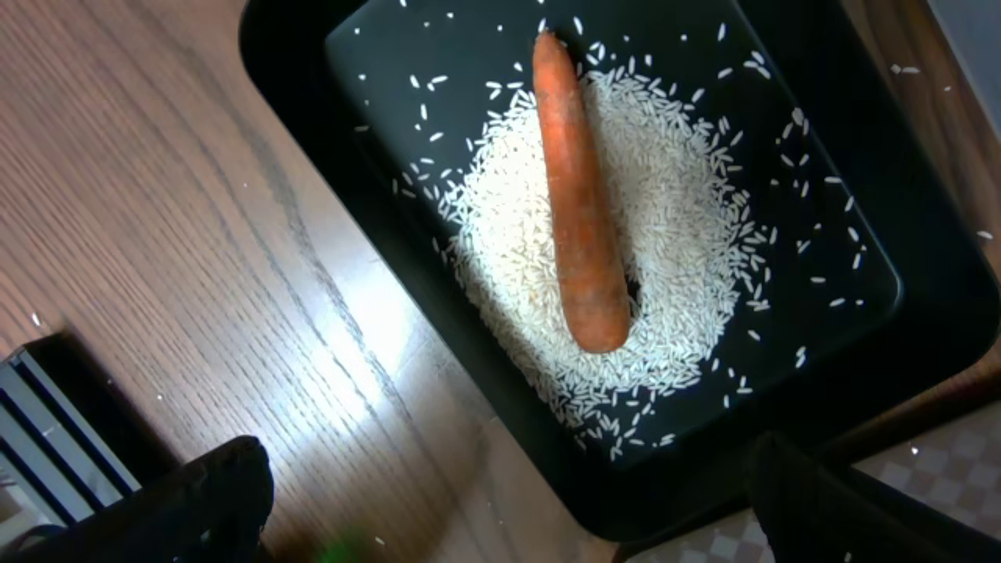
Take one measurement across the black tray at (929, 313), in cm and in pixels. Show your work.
True size ~ 19.1 cm
Edges: (415, 299), (854, 37)
Size in pixels = sqrt((854 - 415)**2 + (299 - 37)**2) = 511 px
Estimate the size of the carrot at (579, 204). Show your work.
True size ~ 13.0 cm
Edges: (555, 38), (602, 352)
Size in pixels = sqrt((602 - 555)**2 + (352 - 38)**2) = 317 px
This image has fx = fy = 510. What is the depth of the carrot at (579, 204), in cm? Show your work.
Distance from the camera = focal length * true size / size in pixels = 510 * 13.0 / 317 = 20.9 cm
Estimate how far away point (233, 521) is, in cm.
8.4
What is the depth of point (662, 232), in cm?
22.8
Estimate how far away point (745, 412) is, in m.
0.241
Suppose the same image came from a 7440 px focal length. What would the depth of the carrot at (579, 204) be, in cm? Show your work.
Distance from the camera = focal length * true size / size in pixels = 7440 * 13.0 / 317 = 305.1 cm
